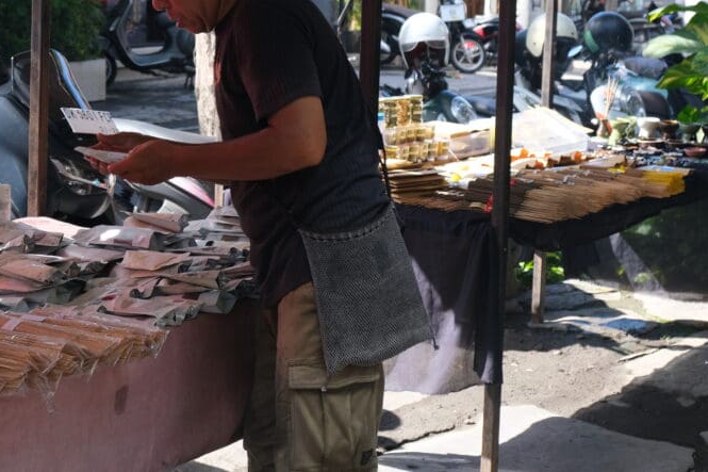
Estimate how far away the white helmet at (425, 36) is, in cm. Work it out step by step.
Endpoints: (397, 37), (449, 37)
True size ≈ 29.5 cm
Size in pixels = 449 - 397 = 52 px
Focal length ≈ 1180 px
Distance from the camera = focal length × true size / size in pixels = 1180 × 29.5 / 52 = 669.4 cm
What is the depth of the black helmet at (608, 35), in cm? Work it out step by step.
Endpoints: (582, 32), (633, 32)
True size ≈ 33.1 cm
Size in pixels = 633 - 582 = 51 px
Distance from the camera = focal length × true size / size in pixels = 1180 × 33.1 / 51 = 765.8 cm
